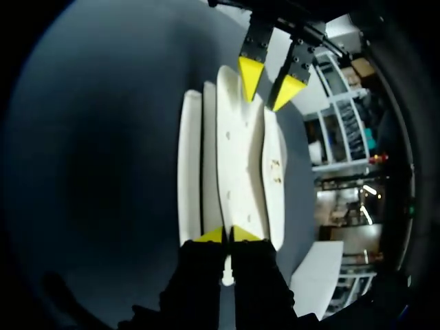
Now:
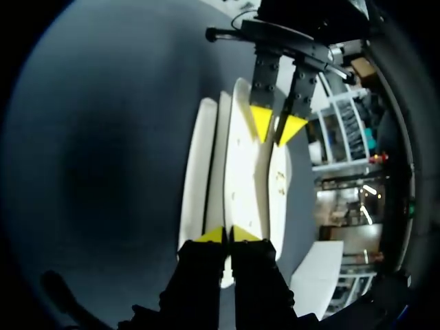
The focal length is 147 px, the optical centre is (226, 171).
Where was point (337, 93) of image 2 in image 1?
[337, 93]
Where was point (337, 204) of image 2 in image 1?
[337, 204]
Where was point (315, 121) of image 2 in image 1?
[315, 121]
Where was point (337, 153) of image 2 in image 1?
[337, 153]
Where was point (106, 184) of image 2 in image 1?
[104, 184]
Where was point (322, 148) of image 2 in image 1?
[322, 149]
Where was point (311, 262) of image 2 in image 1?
[310, 263]
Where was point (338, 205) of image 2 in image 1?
[338, 205]
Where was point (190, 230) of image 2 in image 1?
[188, 230]
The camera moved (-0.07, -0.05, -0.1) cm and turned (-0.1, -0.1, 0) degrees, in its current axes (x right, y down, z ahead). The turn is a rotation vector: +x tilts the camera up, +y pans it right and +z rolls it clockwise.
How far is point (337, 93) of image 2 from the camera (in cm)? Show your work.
Match in image 1: (337, 93)
Lens distortion: too large to triangulate
Depth by eye: about 205.4 cm
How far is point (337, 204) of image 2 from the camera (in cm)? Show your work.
Match in image 1: (337, 204)
Lens distortion: too large to triangulate
Depth by eye: about 309.1 cm
